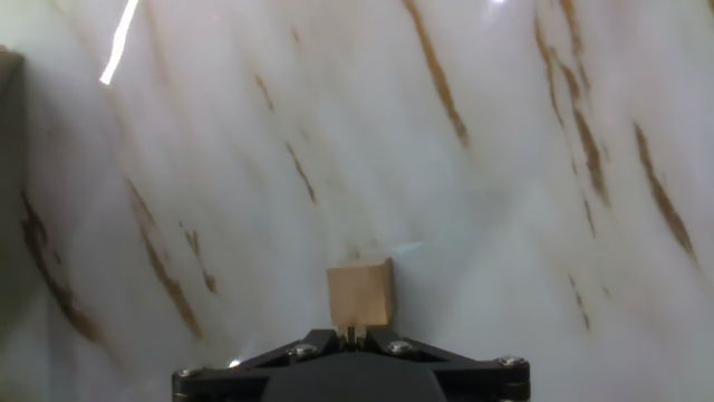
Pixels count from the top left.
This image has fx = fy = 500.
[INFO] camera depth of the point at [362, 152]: 11 inches
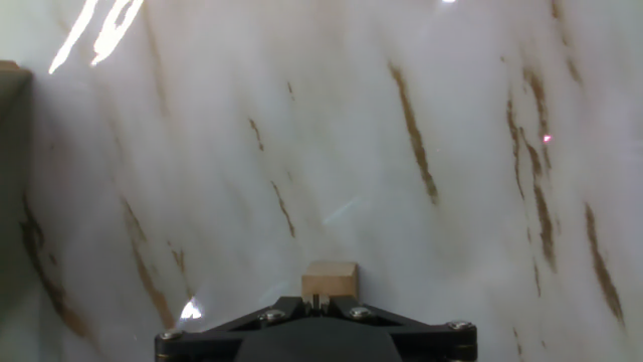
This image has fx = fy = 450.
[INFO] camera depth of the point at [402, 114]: 11 inches
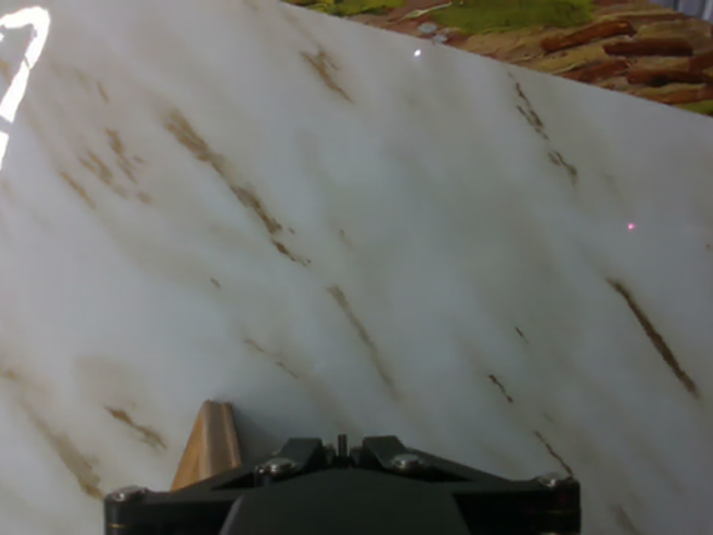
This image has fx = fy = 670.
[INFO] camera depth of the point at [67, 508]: 17 inches
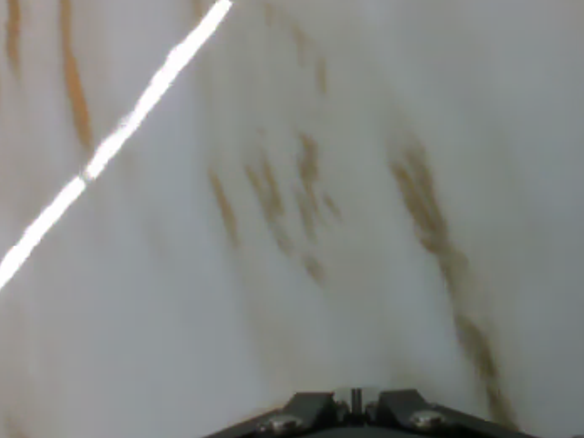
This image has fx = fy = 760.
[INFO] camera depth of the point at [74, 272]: 12 inches
